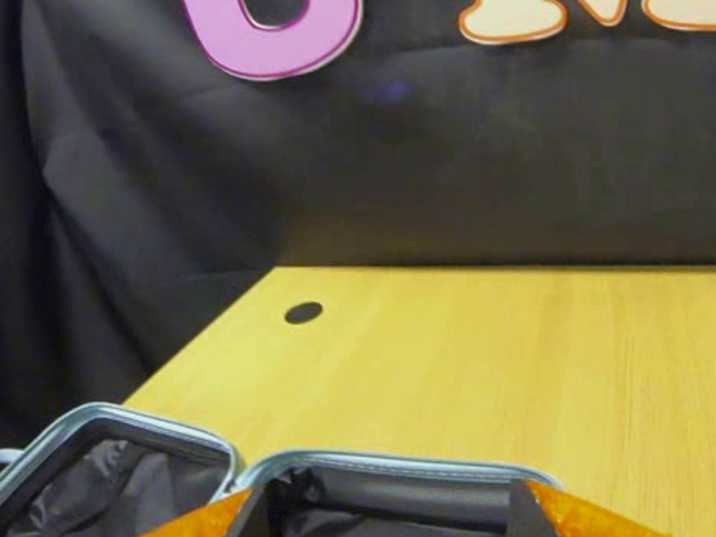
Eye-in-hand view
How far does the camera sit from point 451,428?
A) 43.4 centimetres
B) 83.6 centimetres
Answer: A
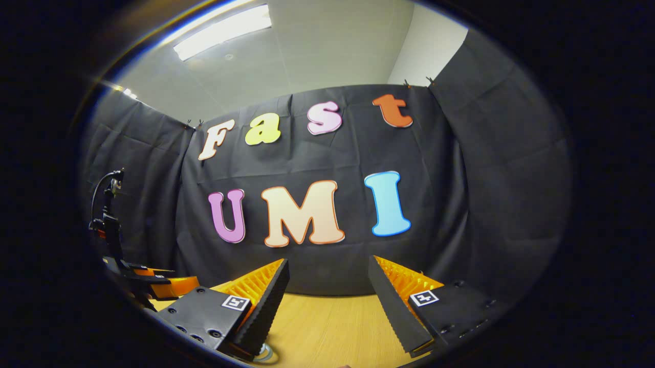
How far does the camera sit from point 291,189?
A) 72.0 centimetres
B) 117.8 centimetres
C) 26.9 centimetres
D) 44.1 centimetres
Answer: A
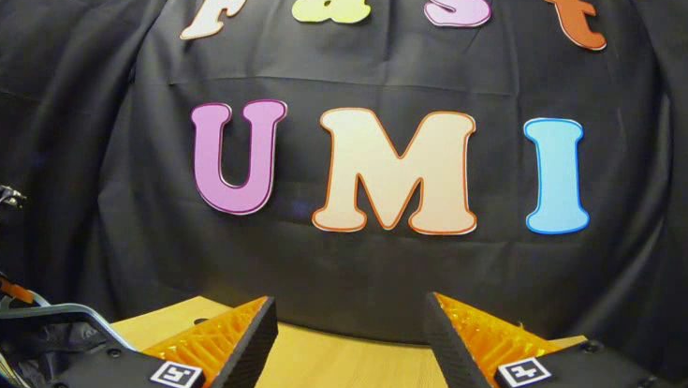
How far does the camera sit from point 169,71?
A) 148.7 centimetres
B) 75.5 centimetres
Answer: B
